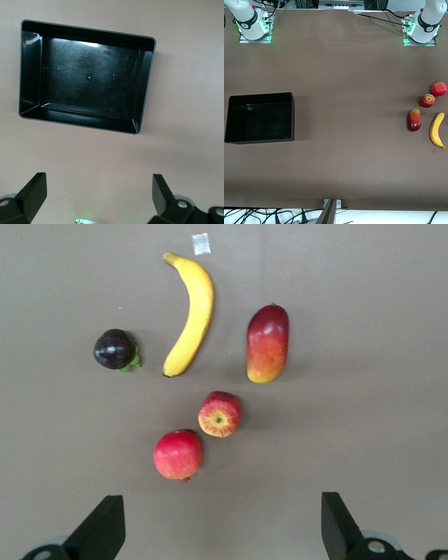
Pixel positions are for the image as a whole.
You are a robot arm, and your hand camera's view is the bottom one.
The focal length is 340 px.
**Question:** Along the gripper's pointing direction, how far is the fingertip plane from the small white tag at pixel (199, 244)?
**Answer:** approx. 36.7 cm

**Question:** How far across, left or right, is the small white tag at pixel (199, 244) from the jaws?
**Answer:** left: 6.1 cm

